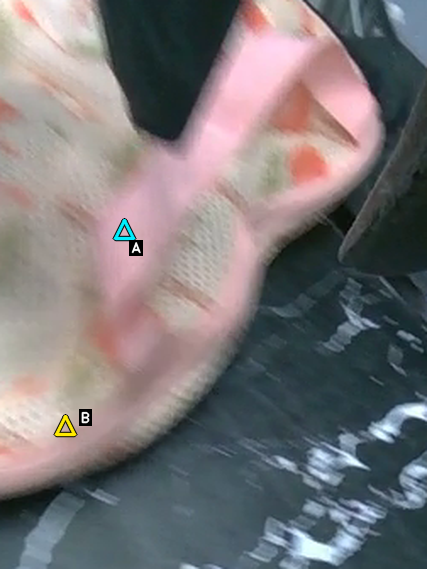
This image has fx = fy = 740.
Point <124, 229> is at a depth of 8.7 inches.
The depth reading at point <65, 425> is 7.6 inches.
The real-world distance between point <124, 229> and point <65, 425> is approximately 2.4 inches.
